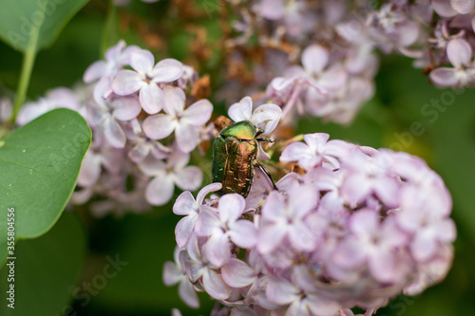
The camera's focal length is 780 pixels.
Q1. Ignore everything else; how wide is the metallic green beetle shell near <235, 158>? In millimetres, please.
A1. About 10 mm, judging by the image.

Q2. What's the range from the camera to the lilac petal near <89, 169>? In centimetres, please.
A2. I'd estimate 19.7 cm.

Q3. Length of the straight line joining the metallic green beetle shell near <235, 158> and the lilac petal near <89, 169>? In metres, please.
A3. roughly 0.047 m

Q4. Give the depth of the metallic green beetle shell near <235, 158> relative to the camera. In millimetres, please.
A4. 168 mm from the camera.

